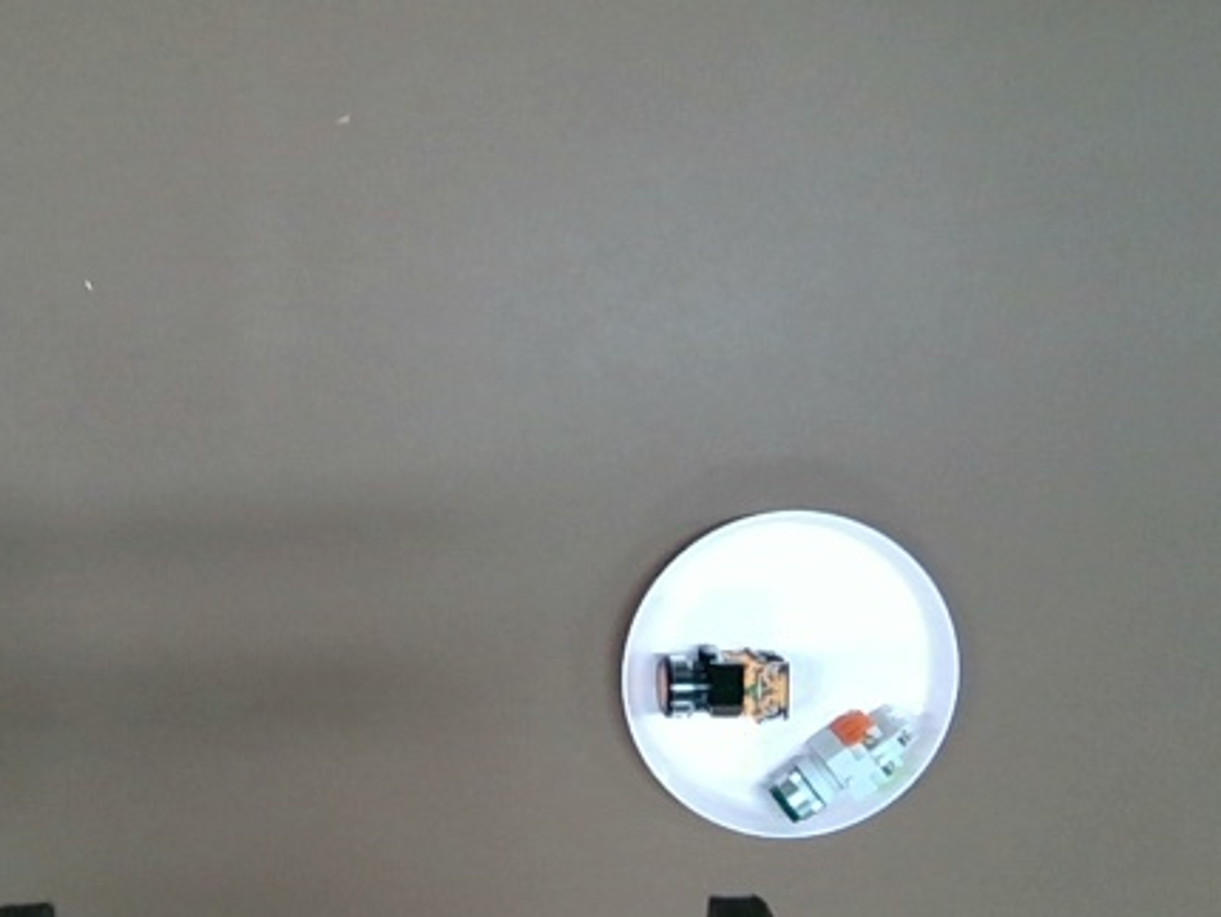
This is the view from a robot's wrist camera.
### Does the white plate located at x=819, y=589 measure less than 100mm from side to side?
No.

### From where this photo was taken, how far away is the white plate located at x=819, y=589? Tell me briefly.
In camera coordinates, the white plate located at x=819, y=589 has a depth of 60.9cm.

